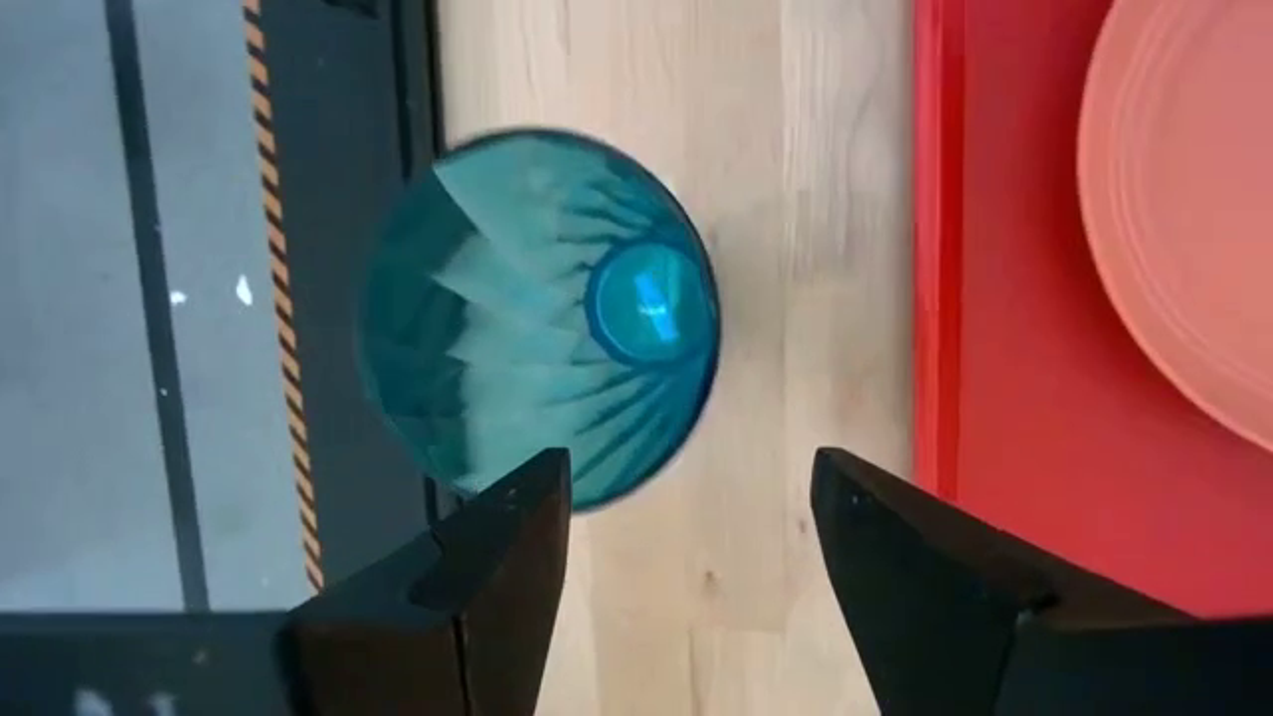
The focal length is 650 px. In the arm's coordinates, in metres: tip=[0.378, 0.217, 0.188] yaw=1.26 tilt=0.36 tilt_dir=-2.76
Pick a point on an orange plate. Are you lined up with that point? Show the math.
Orange plate: at (1178, 98)
Going straight down, the gripper lands at: (764, 375)
Gap right in the picture ~ 0.151 m
Gap up in the picture ~ 0.107 m
Picture right, in the arm's axes = (cos(yaw), sin(yaw)) = (cos(1.26), sin(1.26)) = (0.306, 0.952)
Picture up, in the arm's axes = (-sin(yaw), cos(yaw)) = (-0.952, 0.306)
Move = gap right * picture right + gap up * picture up = 0.151 * (0.306, 0.952) + 0.107 * (-0.952, 0.306) = (-0.056, 0.176) m
Goal = tip + move = (0.378, 0.217) + (-0.056, 0.176) = (0.322, 0.393) m
Length of the move = sqrt((-0.056)**2 + 0.176**2) = 0.185 m
Lined up (within 0.02 m)? 0.185 >= 0.02, so no
